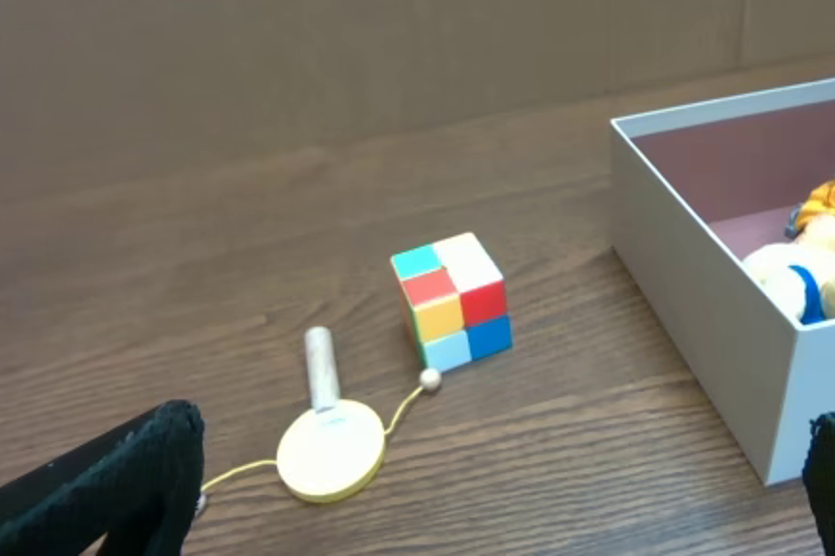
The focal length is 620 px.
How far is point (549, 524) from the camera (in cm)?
25.9
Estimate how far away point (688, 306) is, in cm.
30.5
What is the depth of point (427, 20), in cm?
56.0
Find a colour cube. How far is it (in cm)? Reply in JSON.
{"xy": [453, 291], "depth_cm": 31.5}
